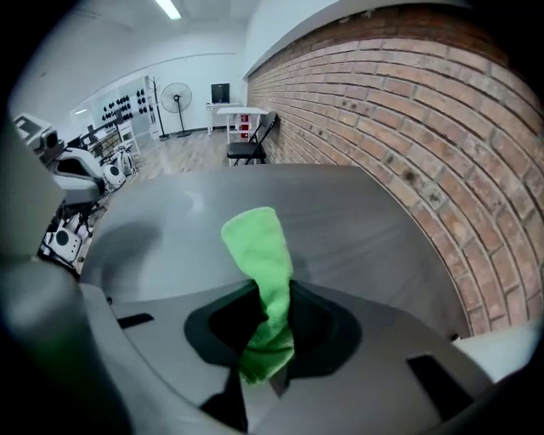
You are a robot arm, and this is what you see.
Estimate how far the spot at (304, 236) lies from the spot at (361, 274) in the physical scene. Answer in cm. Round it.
about 11cm

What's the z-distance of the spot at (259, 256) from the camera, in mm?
about 99mm

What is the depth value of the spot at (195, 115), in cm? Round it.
about 262cm

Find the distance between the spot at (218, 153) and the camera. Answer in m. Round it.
about 2.09m

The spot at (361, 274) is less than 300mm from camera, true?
yes

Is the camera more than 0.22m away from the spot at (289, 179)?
yes

